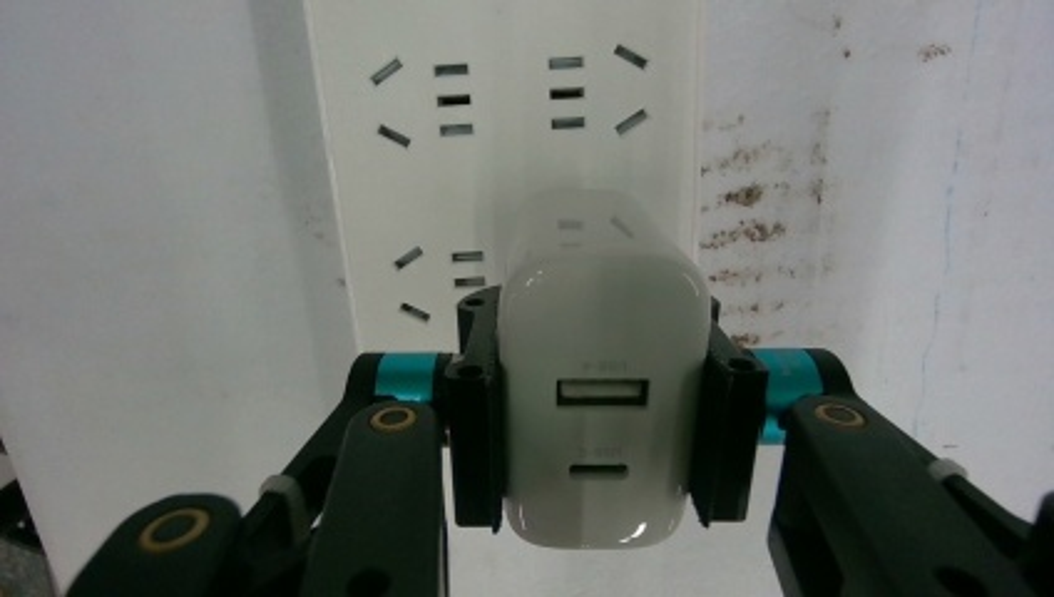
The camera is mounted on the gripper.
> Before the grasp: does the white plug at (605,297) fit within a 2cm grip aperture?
no
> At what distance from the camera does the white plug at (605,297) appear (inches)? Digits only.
3.1
